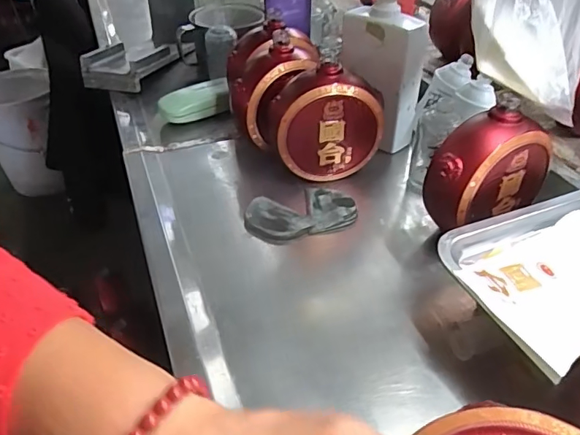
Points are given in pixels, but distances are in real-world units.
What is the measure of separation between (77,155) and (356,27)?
3.036 ft

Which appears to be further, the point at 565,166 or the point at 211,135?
the point at 211,135

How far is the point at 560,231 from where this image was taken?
0.467 metres

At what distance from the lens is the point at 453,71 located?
0.673 m

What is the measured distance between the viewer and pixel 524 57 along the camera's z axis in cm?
42.6

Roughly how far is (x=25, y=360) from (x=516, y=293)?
0.360m

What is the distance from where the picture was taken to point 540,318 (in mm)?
386

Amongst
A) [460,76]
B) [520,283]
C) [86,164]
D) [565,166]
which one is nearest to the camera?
[520,283]

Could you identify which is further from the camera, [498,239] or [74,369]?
[498,239]

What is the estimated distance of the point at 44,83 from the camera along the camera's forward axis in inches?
70.49

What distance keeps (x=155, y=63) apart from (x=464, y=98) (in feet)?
1.764

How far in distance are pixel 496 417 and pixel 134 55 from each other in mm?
881

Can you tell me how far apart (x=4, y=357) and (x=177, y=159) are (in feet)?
1.597

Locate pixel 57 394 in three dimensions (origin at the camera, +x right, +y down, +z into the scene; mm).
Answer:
(-101, 77, 216)

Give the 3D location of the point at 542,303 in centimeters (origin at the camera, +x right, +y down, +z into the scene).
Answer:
(21.0, 7.1, 40.0)

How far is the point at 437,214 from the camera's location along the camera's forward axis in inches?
19.46

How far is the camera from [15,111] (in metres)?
1.555

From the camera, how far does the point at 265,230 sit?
0.547 meters

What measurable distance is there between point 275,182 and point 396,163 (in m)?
0.177

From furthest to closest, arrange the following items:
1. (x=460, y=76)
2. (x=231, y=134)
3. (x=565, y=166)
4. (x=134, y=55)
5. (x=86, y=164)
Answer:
(x=86, y=164) → (x=134, y=55) → (x=231, y=134) → (x=460, y=76) → (x=565, y=166)

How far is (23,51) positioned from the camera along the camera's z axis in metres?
2.111

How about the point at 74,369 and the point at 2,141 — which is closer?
the point at 74,369

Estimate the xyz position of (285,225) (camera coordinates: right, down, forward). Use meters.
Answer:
(-0.004, 0.009, 0.552)
